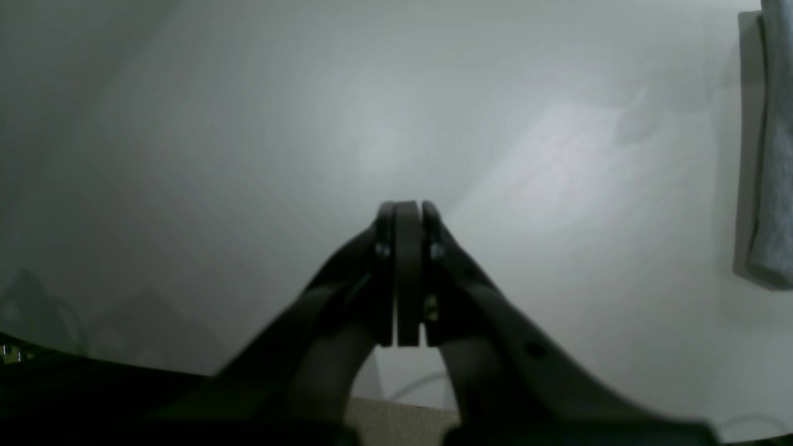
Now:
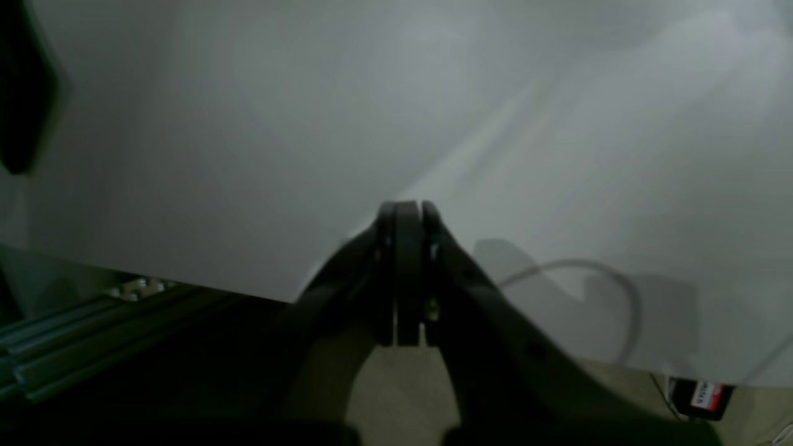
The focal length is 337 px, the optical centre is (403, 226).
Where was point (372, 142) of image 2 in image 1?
[267, 213]
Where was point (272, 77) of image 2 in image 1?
[185, 154]
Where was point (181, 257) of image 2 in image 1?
[52, 318]
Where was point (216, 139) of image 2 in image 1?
[120, 201]
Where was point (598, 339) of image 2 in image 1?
[443, 381]
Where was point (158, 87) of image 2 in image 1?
[69, 151]
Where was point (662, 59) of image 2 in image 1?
[469, 170]
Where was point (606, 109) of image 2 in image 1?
[437, 200]
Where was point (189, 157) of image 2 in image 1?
[87, 217]
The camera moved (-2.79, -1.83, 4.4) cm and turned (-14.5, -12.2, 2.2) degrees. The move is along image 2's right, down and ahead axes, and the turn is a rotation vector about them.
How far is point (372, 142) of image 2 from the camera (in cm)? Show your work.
In image 1: (267, 213)
Lens distortion: small
Corrected for the turn = (267, 213) rotated by (14.5, 12.2, -2.2) degrees = (340, 132)
Parallax in x = 340 − 372 = -32 px
Pixels from centre = 340 − 403 = -63 px
Depth = (focal length × move right − pixels from centre × move ahead) ÷ parallax = (337 × (-2.79) − (-63) × 4.4) ÷ (-32) = (-940.23 − (-277.2)) ÷ (-32) = -663.03 ÷ (-32) = 20.7 cm
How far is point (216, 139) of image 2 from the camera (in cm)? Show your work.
In image 1: (120, 201)
Lens distortion: small
Corrected for the turn = (120, 201) rotated by (14.5, 12.2, -2.2) degrees = (214, 130)
Parallax in y = 130 − 139 = -9 px, too small to triangulate
Estimated depth ≈ 25.3 cm
